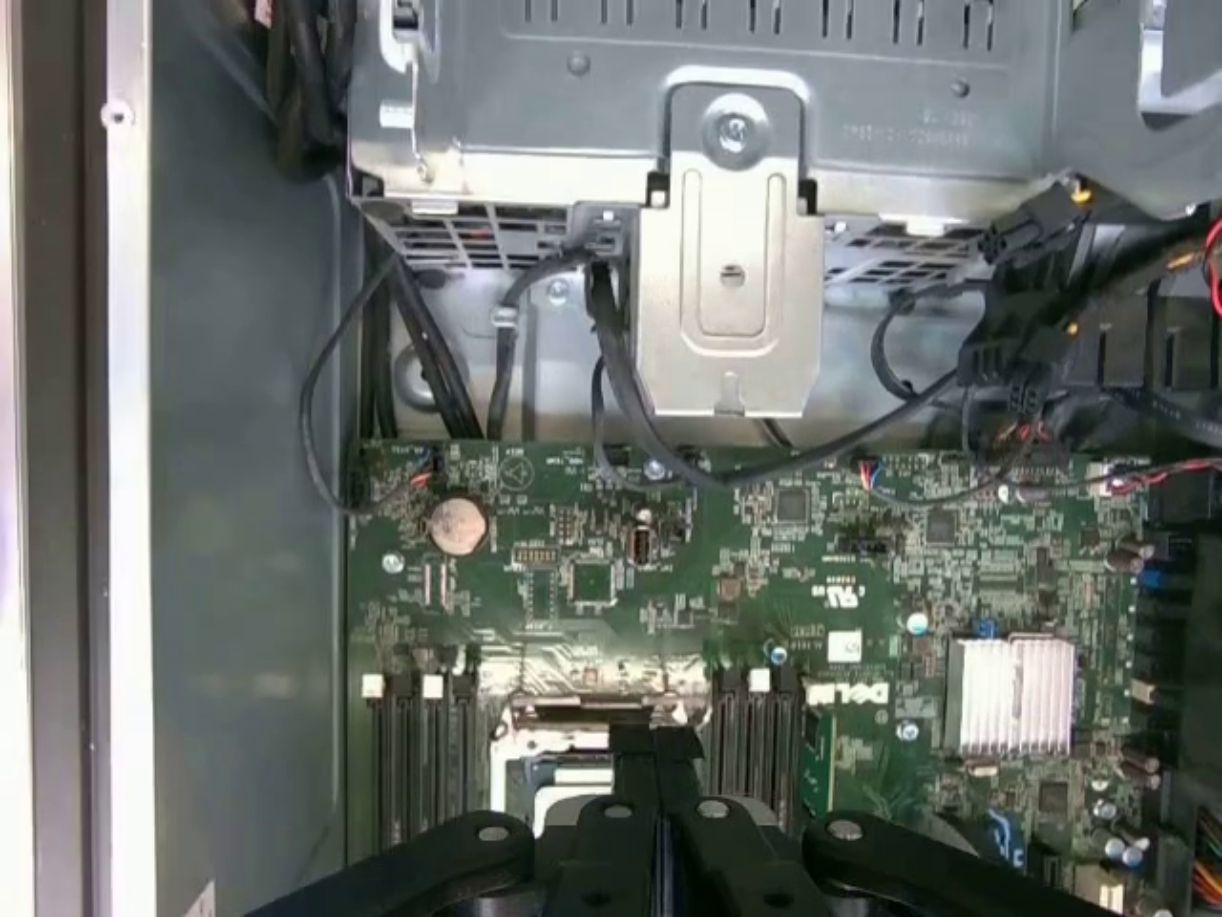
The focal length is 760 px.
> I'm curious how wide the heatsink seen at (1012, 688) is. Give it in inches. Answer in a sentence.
The real width of the heatsink seen at (1012, 688) is roughly 1.9 in.
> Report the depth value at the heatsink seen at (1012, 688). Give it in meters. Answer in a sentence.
The heatsink seen at (1012, 688) is at a depth of 0.284 m.
